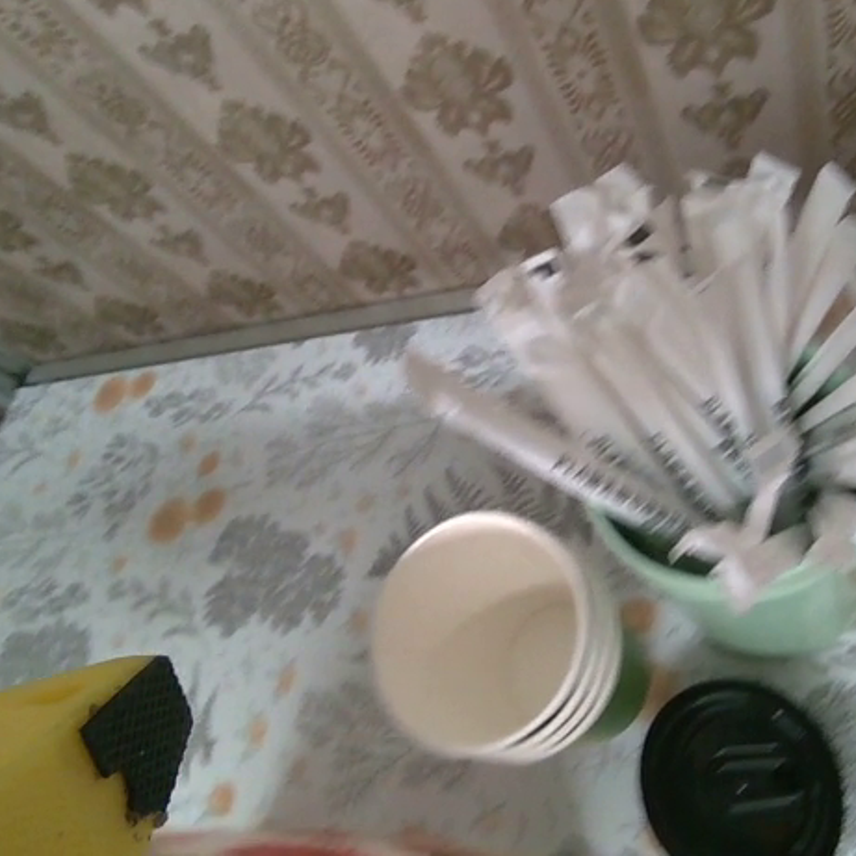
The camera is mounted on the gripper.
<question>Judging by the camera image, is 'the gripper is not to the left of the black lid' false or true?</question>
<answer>false</answer>
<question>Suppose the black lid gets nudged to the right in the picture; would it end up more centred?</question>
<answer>no</answer>
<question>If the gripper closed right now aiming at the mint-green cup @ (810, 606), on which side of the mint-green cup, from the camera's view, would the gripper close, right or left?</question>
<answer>left</answer>
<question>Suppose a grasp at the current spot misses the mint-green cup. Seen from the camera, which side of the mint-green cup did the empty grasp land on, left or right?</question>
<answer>left</answer>
